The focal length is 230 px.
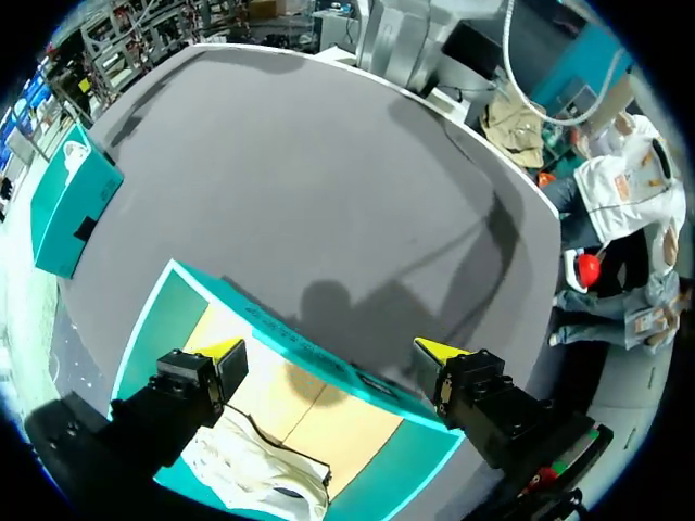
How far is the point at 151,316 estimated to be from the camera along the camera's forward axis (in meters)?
0.177

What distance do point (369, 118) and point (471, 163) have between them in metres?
0.259

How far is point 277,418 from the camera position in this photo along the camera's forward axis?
27.7cm

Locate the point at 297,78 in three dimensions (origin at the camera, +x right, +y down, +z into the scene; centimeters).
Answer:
(-11.5, -47.8, 45.9)

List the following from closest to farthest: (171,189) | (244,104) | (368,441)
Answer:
1. (368,441)
2. (171,189)
3. (244,104)

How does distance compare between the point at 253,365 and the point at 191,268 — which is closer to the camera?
the point at 191,268

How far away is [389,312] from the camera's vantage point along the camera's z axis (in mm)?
340

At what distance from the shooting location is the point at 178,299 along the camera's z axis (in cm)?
22.1

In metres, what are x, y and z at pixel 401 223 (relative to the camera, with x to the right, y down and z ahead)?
(0.103, -0.063, 0.378)

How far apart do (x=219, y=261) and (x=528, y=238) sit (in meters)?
0.652

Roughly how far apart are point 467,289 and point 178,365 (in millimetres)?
416

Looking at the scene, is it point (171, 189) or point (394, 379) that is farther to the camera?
point (171, 189)

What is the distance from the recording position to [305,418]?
28.3cm

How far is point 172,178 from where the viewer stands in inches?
13.83

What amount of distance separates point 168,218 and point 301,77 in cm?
47.7

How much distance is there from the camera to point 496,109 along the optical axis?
3.377ft

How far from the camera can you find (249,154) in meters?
0.380
